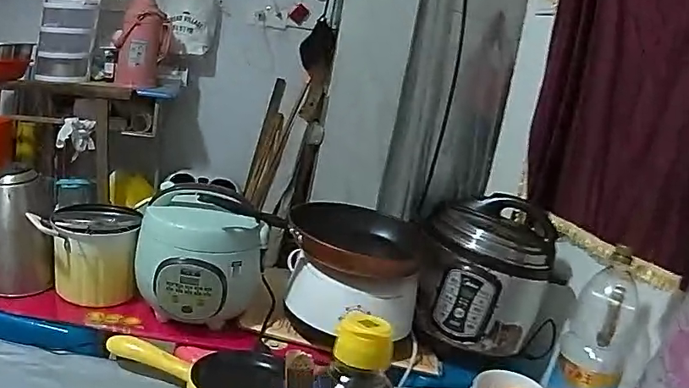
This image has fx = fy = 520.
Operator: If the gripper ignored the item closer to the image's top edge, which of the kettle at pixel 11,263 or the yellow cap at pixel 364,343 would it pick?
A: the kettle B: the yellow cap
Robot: B
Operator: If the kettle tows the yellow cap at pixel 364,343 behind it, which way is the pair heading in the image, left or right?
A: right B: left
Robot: B
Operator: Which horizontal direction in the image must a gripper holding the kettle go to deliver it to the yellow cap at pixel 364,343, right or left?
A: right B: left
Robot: A
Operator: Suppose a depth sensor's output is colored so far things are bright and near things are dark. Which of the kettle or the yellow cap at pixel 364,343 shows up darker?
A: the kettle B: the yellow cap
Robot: B
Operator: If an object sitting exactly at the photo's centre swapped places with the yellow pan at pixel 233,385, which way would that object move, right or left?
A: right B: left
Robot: B
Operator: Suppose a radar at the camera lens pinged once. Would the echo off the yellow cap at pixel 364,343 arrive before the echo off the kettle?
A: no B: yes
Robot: B
